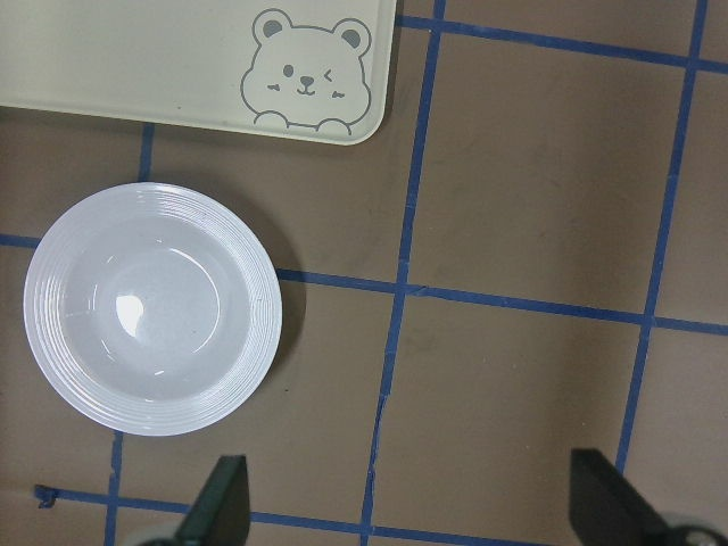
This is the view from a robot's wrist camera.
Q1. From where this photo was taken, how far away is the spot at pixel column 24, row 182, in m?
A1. About 0.477 m

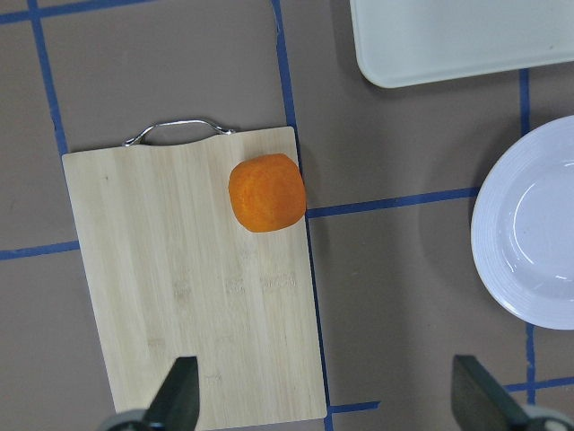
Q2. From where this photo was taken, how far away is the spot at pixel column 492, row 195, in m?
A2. About 0.413 m

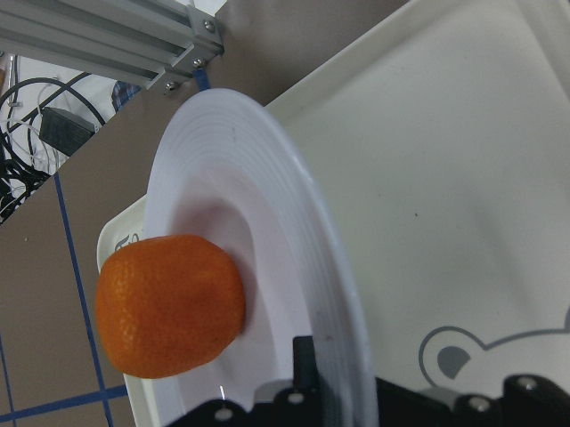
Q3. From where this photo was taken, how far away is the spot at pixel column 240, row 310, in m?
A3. About 0.215 m

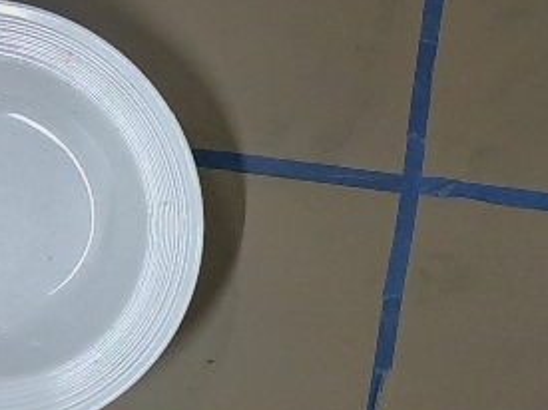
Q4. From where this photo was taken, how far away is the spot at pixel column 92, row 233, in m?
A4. About 0.500 m

